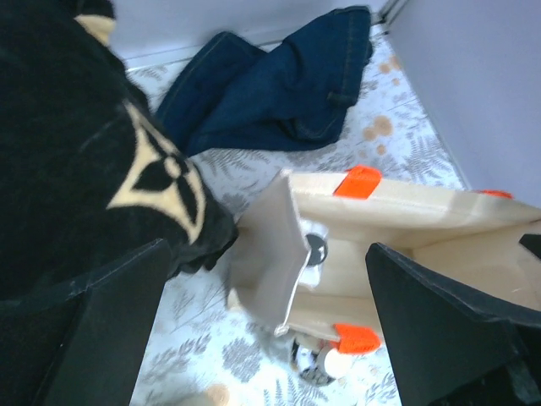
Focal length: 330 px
### What is the depth value of the spot at pixel <68, 320>? A rough figure will do.
8 cm

### Find the depth of the spot at pixel <32, 86>. A rough figure will do.
27 cm

### Estimate depth: the spot at pixel <269, 339>. A rough figure will do.
49 cm

